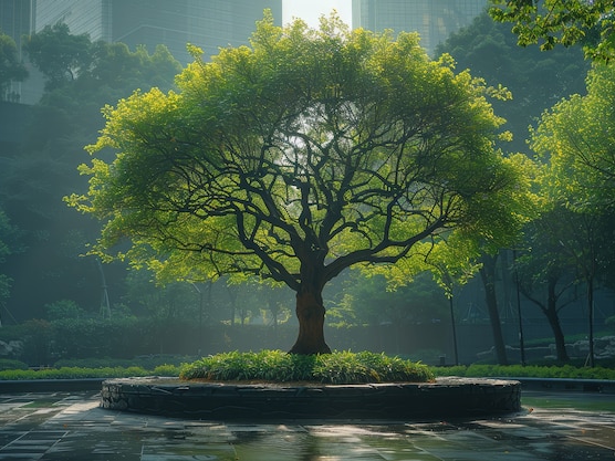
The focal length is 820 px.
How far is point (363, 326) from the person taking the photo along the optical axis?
231 ft

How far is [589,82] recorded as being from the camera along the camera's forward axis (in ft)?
114

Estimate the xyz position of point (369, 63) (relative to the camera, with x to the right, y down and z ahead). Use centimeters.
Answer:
(169, -451, 2215)

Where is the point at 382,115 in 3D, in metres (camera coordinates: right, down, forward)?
(2.06, -3.18, 22.65)

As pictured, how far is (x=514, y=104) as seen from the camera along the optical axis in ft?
209

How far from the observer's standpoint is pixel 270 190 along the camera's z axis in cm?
2505

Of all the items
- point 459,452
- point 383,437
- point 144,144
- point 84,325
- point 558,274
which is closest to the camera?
point 459,452

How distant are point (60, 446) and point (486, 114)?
49.3ft

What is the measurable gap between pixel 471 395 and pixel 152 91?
40.5 ft

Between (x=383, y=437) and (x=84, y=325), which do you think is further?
(x=84, y=325)

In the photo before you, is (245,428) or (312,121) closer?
(245,428)

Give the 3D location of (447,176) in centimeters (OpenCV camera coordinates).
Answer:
(391, -151, 2292)

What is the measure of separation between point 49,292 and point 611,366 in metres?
54.0

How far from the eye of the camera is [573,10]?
41.2 feet

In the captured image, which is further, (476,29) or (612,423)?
(476,29)

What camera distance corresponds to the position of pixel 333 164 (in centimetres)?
2412

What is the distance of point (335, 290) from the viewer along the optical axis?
7787cm

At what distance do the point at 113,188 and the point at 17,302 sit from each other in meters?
57.4

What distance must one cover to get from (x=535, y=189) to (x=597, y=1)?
29.9 metres

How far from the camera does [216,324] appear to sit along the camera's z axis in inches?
2685

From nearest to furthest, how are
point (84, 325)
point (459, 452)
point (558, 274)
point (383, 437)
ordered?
point (459, 452), point (383, 437), point (558, 274), point (84, 325)

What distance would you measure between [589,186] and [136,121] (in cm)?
1856

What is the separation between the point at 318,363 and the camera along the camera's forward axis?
19.9 metres
